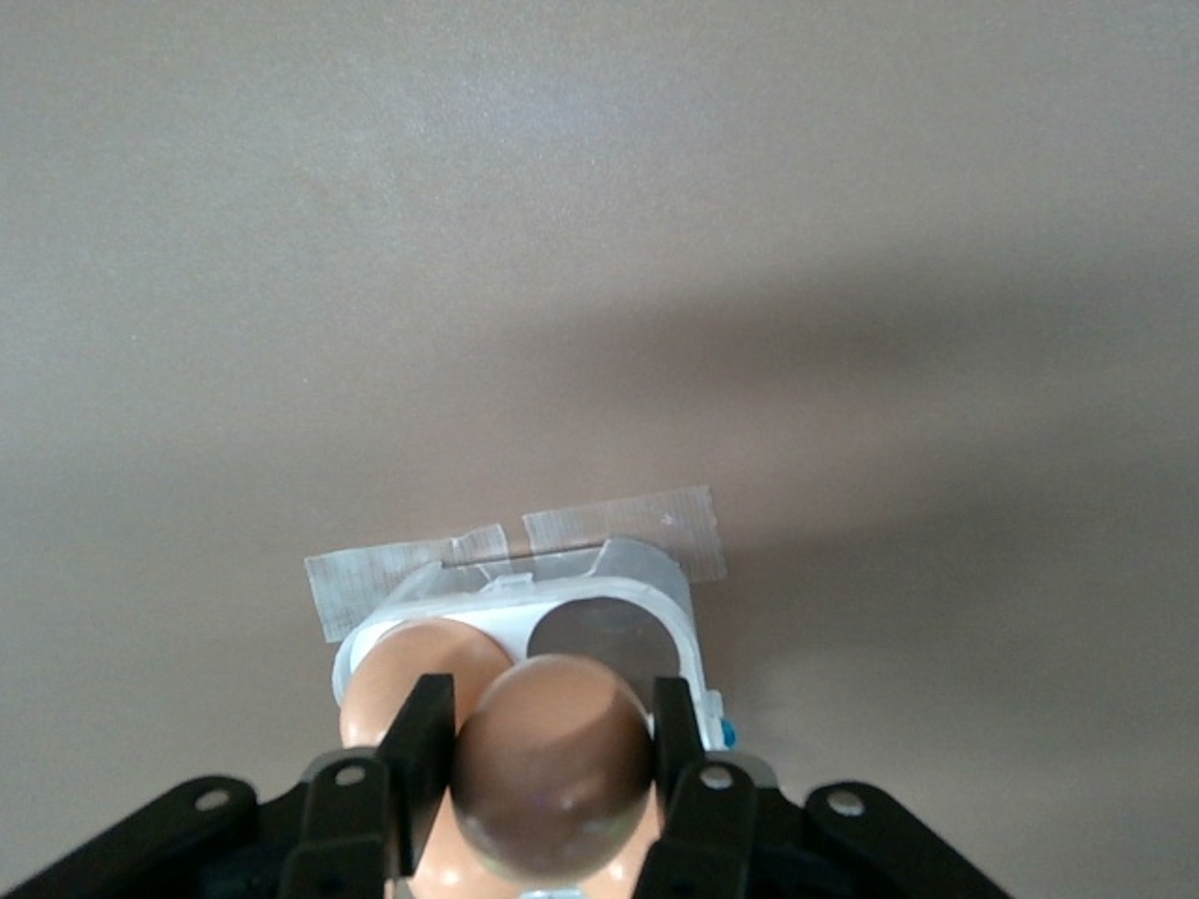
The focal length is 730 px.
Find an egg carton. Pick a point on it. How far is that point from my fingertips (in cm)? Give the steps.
Where the fingertips would meet: at (556, 716), depth ≈ 16.4 cm
Egg carton: at (609, 604), depth ≈ 18.7 cm
Ahead = object depth − fingertip depth = 18.7 − 16.4 = 2.3 cm
Right of the fingertips ≈ 1.2 cm
Down from the fingertips ≈ -2.1 cm
Distance = √(ahead² + right² + down²) = √(2.3² + 1.2² + (-2.1)²) = 3.3 cm
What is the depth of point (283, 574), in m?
0.232
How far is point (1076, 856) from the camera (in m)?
0.237
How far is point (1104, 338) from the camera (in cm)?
18.9
